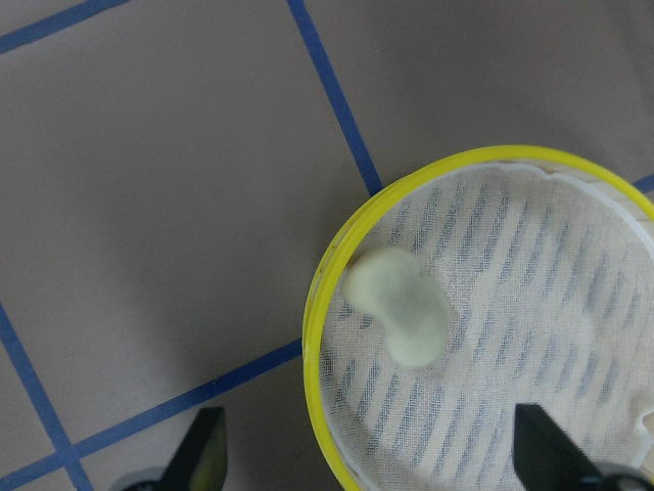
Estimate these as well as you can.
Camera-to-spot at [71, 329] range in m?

0.287 m.

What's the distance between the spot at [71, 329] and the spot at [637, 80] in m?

0.395 m.

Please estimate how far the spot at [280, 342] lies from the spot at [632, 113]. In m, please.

0.274 m.

